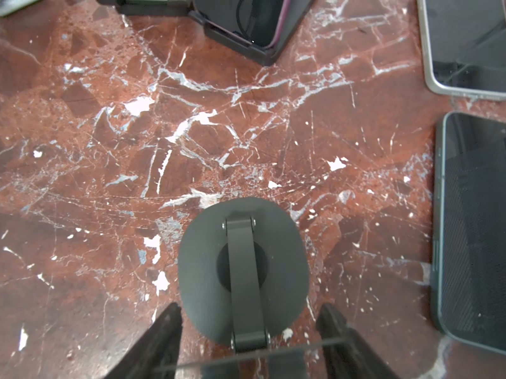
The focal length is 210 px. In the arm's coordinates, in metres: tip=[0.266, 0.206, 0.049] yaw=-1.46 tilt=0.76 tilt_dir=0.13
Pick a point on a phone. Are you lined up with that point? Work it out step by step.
Phone: at (490, 236)
Spot straight below the gripper: (246, 297)
Offset right in the picture ≈ 0.161 m
Offset up in the picture ≈ 0.034 m
Picture right, in the arm's axes = (cos(yaw), sin(yaw)) = (cos(-1.46), sin(-1.46)) = (0.111, -0.994)
Picture up, in the arm's axes = (-sin(yaw), cos(yaw)) = (0.994, 0.111)
Move = offset right × picture right + offset up × picture up = 0.161 × (0.111, -0.994) + 0.034 × (0.994, 0.111) = (0.052, -0.156) m
Goal = tip + move = (0.266, 0.206) + (0.052, -0.156) = (0.318, 0.050) m
Distance to move = √(0.052² + (-0.156)²) = 0.164 m
Lined up (within 0.02 m)? 0.164 ≥ 0.02, so no
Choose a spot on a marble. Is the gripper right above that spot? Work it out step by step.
Marble: at (116, 164)
Spot straight below the gripper: (246, 297)
Offset right in the picture ≈ -0.093 m
Offset up in the picture ≈ 0.084 m
Picture right, in the arm's axes = (cos(yaw), sin(yaw)) = (cos(-1.46), sin(-1.46)) = (0.111, -0.994)
Picture up, in the arm's axes = (-sin(yaw), cos(yaw)) = (0.994, 0.111)
Move = offset right × picture right + offset up × picture up = -0.093 × (0.111, -0.994) + 0.084 × (0.994, 0.111) = (0.073, 0.102) m
Goal = tip + move = (0.266, 0.206) + (0.073, 0.102) = (0.339, 0.308) m
Distance to move = √(0.073² + 0.102²) = 0.125 m
Lined up (within 0.02 m)? 0.125 ≥ 0.02, so no
